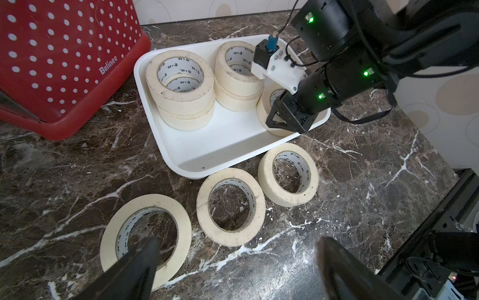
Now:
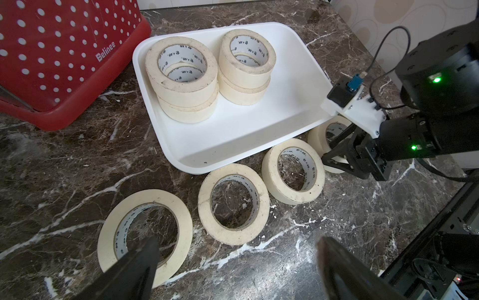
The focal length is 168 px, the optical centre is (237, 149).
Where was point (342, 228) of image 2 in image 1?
[337, 229]
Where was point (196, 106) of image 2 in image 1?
[194, 114]
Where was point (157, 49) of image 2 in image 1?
[157, 62]
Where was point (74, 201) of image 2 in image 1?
[77, 207]
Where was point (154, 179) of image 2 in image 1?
[154, 185]
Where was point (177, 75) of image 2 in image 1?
[176, 85]
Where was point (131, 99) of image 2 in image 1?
[132, 109]
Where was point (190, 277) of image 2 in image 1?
[189, 279]
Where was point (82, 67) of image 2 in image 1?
[86, 80]
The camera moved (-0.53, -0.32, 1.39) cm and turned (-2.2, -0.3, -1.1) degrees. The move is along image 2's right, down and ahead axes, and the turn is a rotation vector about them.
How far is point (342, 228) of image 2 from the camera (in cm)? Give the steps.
Same point in image 1: (337, 229)
Lens distortion: small, but non-square pixels can throw off triangulation
Depth ≈ 32.8 cm
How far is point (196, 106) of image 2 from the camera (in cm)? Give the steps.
Same point in image 1: (194, 114)
Lens distortion: small
Without the rotation = (194, 114) rotated by (2.2, 0.3, 1.1) degrees = (195, 106)
Shift in x = 195 - 196 = -1 px, too small to triangulate
Depth ≈ 29.7 cm
